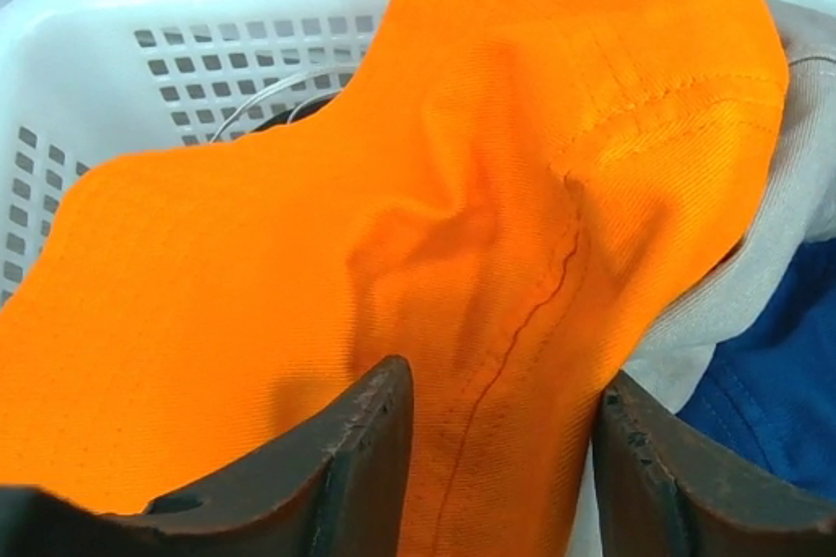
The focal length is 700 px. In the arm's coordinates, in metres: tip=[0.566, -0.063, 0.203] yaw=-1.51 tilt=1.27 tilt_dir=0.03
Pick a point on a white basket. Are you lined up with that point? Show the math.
White basket: pixel (30, 62)
Spot straight below the gripper: (496, 377)
Gap right in the picture ≈ -0.161 m
Gap up in the picture ≈ 0.130 m
Picture right, in the arm's axes = (cos(yaw), sin(yaw)) = (cos(-1.51), sin(-1.51)) = (0.061, -0.998)
Picture up, in the arm's axes = (-sin(yaw), cos(yaw)) = (0.998, 0.061)
Move = gap right × picture right + gap up × picture up = -0.161 × (0.061, -0.998) + 0.130 × (0.998, 0.061) = (0.120, 0.169) m
New position = tip + move = (0.566, -0.063) + (0.120, 0.169) = (0.686, 0.106) m
Distance to move = √(0.120² + 0.169²) = 0.207 m
Lined up (within 0.02 m)? 0.207 ≥ 0.02, so no
